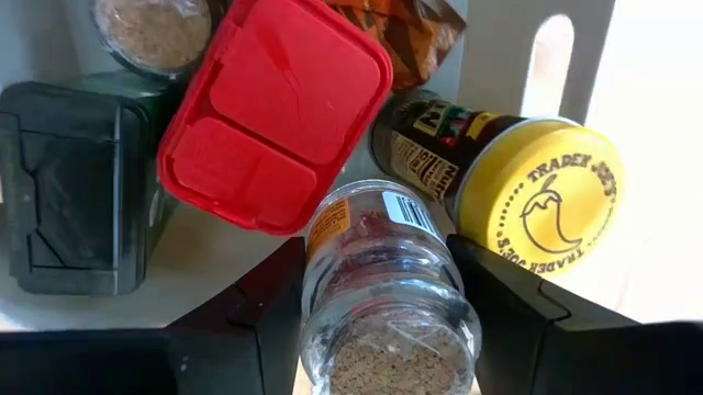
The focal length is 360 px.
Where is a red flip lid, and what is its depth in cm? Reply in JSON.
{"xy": [289, 88], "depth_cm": 9.7}
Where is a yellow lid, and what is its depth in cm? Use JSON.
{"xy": [540, 196], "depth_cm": 9.7}
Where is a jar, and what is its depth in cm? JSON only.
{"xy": [391, 340], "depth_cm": 6.4}
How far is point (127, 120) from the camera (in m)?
0.092
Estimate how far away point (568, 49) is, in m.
0.205
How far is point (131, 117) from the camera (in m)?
0.093
